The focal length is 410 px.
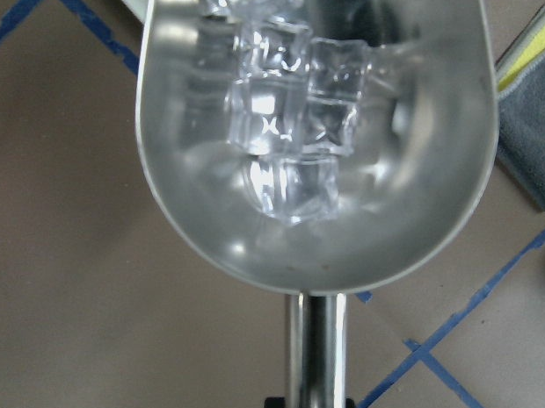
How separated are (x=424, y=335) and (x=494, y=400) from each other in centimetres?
10.4

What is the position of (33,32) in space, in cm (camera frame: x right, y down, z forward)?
(-15.5, -11.2, 26.3)

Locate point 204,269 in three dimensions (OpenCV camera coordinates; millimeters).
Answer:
(-52, 50, 310)

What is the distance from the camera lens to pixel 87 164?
28.3 centimetres

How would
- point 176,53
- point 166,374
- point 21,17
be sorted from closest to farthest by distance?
point 176,53, point 21,17, point 166,374

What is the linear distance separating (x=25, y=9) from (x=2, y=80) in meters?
0.05

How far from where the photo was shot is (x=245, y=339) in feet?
1.07

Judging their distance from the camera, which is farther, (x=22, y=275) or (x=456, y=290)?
(x=456, y=290)

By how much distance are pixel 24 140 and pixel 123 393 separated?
0.669ft

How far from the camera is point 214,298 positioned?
12.45 inches

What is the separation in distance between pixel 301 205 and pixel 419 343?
0.933ft

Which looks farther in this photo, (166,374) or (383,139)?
(166,374)

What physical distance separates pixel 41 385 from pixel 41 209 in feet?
0.45

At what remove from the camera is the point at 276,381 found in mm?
339

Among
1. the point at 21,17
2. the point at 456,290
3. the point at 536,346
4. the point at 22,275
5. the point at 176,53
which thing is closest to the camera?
the point at 176,53

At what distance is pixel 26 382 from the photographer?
307 mm

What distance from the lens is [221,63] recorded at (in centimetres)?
12.9

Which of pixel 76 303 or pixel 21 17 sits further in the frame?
pixel 76 303

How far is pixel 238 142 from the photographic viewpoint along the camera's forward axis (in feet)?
0.42

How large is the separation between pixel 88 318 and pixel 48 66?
0.18 meters

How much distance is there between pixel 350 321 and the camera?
33.8cm

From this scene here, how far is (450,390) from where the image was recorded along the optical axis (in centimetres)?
36.5

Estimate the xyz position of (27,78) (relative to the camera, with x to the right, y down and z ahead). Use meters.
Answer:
(-0.161, -0.083, 0.268)
